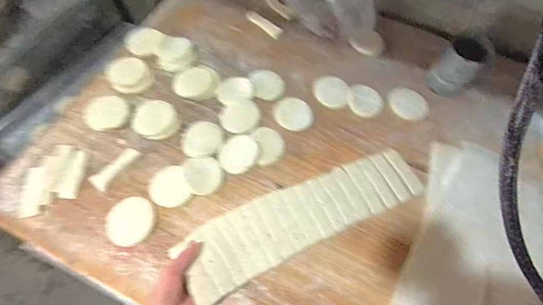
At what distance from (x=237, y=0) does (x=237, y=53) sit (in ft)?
0.50

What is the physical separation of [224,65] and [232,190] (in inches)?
12.21

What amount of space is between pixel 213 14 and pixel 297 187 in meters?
0.49

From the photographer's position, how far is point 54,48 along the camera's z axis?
999 mm

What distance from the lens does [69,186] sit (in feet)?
1.80

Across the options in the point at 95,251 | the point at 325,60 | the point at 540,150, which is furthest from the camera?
the point at 325,60

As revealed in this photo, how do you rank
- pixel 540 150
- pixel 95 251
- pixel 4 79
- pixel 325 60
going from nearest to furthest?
1. pixel 95 251
2. pixel 540 150
3. pixel 325 60
4. pixel 4 79

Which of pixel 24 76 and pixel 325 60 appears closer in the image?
pixel 325 60

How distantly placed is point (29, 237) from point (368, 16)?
31.27 inches

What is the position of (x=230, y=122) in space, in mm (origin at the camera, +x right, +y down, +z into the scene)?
(-81, -60, 616)

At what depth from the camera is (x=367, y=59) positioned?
0.73 m

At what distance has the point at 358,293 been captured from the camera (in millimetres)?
483

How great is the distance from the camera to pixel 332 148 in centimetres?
60.6

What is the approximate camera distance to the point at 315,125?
2.031 feet

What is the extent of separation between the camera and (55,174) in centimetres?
55.4

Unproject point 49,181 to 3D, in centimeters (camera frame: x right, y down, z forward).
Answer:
(-39.4, 5.2, 54.7)

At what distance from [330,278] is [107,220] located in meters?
0.38

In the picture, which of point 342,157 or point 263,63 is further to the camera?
point 263,63

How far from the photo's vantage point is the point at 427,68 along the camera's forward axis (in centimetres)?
73.1

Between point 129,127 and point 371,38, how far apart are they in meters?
0.60

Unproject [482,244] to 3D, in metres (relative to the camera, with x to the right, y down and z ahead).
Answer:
(0.362, 0.158, 0.514)

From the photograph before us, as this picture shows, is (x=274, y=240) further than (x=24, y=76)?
No

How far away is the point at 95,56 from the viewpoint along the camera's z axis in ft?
3.55
